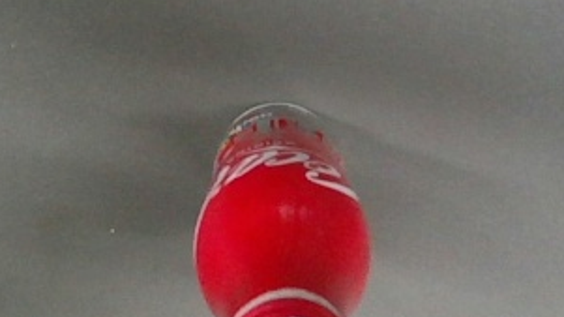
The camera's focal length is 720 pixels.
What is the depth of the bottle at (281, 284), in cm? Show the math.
Real size ~ 4.5 cm
Endpoints: (201, 284), (366, 284)
Size in the image = 366 - 201 = 165 px
Distance from the camera = focal length * real size / size in the image = 720 * 4.5 / 165 = 19.6 cm
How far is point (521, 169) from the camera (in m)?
0.318
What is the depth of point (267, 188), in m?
0.200
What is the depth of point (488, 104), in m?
0.313
